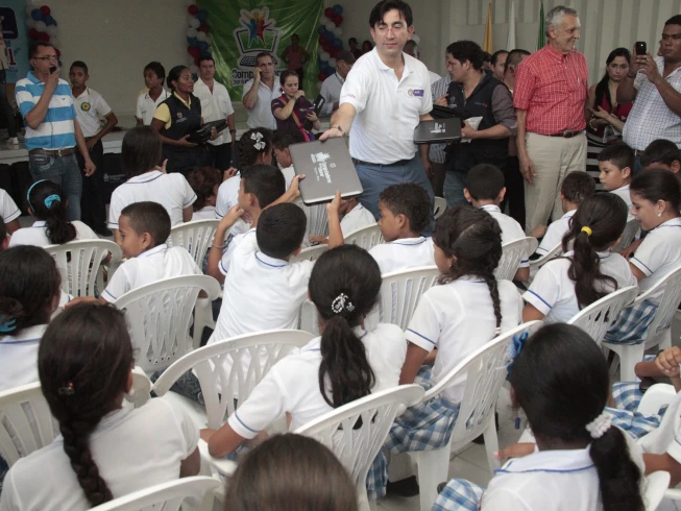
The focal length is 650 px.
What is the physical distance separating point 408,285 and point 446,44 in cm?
766

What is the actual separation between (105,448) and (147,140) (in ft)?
8.12

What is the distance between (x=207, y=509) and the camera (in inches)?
58.2

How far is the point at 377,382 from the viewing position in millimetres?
1608

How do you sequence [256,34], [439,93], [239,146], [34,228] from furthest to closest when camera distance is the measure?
[256,34] → [439,93] → [239,146] → [34,228]

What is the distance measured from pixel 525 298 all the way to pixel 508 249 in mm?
499

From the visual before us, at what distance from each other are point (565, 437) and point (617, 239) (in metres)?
1.32

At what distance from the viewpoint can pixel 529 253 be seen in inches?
115

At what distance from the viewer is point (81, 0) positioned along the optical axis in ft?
31.6

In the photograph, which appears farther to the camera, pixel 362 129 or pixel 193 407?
pixel 362 129

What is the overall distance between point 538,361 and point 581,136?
3.40 metres

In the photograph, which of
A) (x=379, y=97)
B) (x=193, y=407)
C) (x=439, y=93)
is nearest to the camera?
(x=193, y=407)

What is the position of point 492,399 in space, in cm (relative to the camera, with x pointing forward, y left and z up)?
(192, -45, -43)

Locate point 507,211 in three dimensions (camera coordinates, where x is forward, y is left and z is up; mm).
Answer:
(5130, -1319, 351)

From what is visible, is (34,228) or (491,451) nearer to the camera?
(491,451)

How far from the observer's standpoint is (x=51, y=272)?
167 cm

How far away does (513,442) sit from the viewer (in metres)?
2.44

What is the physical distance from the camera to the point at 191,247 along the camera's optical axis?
318cm

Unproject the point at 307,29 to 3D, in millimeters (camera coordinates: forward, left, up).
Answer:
(11215, 579, 3916)

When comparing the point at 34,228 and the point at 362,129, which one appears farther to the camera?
the point at 362,129

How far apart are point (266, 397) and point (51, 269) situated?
2.20 feet

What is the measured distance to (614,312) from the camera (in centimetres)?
209

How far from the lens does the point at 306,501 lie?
0.80 meters
